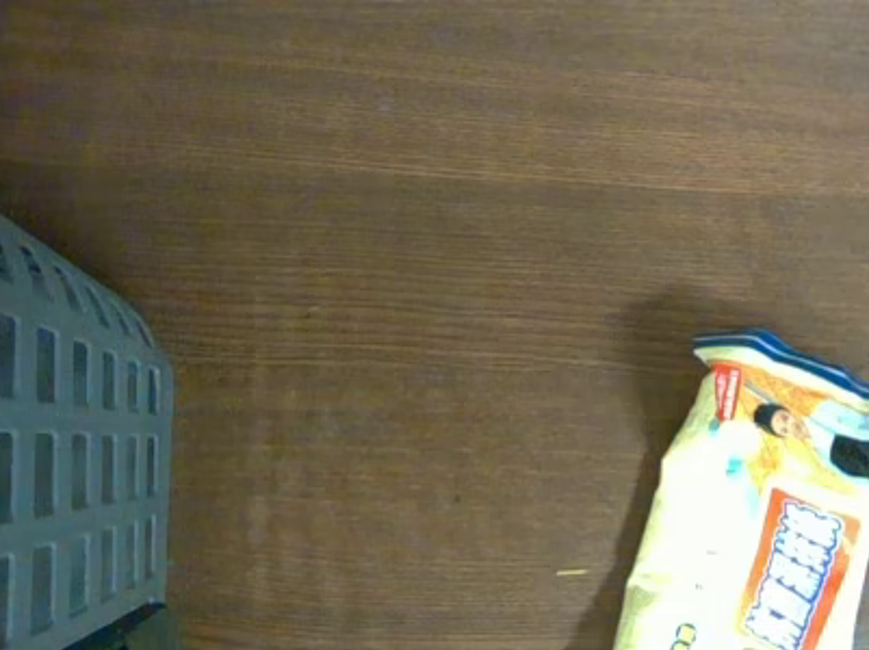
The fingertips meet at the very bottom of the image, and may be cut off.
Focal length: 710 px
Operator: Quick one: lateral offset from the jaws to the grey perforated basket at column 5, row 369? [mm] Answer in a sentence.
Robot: Seen from the wrist camera, the grey perforated basket at column 5, row 369 is offset from the fingertips by 154 millimeters left.
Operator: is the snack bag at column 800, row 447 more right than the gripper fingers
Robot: yes
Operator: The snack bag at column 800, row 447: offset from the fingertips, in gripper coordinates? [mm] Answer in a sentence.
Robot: The hand-frame displacement from the fingertips to the snack bag at column 800, row 447 is 127 millimeters right, 101 millimeters down and 222 millimeters forward.
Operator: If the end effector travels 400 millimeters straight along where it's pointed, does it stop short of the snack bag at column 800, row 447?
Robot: no
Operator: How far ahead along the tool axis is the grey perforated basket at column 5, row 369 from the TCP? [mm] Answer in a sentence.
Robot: For the fingertips to be even with the grey perforated basket at column 5, row 369, the arm must advance 114 millimeters.
